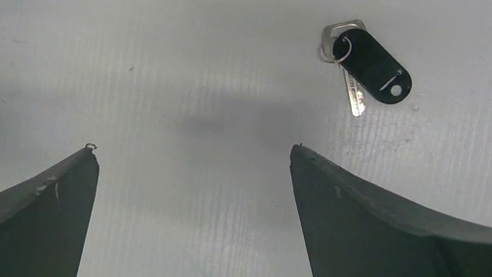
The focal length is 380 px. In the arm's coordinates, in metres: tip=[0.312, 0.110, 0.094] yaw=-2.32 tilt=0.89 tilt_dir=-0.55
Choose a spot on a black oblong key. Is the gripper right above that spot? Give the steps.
Black oblong key: pixel (357, 51)
Spot straight below the gripper: (227, 137)
Error right in the picture ≈ 0.073 m
Error up in the picture ≈ 0.048 m
Picture right, in the arm's axes = (cos(yaw), sin(yaw)) = (cos(-2.32), sin(-2.32)) = (-0.681, -0.732)
Picture up, in the arm's axes = (-sin(yaw), cos(yaw)) = (0.732, -0.681)
Move = error right * picture right + error up * picture up = 0.073 * (-0.681, -0.732) + 0.048 * (0.732, -0.681) = (-0.015, -0.086) m
New position = tip + move = (0.312, 0.110) + (-0.015, -0.086) = (0.297, 0.024) m
Distance to move = sqrt((-0.015)^2 + (-0.086)^2) = 0.087 m
Lined up (within 0.02 m)? 0.087 >= 0.02, so no
